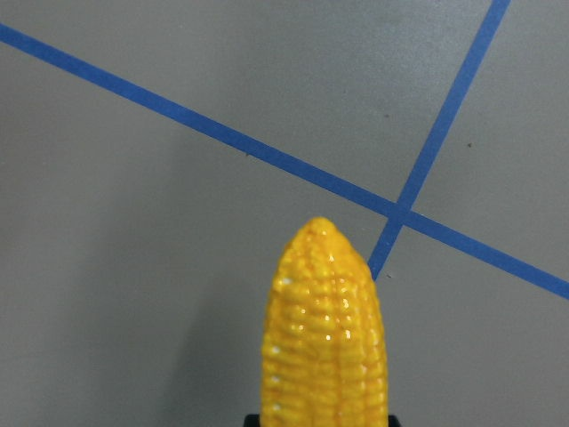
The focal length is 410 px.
[request] Now find how far the surface at (88,299) is from the surface at (356,86).
[reply] Around 217mm
[request] Range to the surface at (533,229)?
[reply] Around 260mm
[request] Give me the depth of the surface at (202,368).
[reply] Around 266mm
[request] What's the depth to the surface at (563,315)?
[reply] Around 263mm
[request] What's the range from the camera to the surface at (356,86)?
[reply] Around 254mm
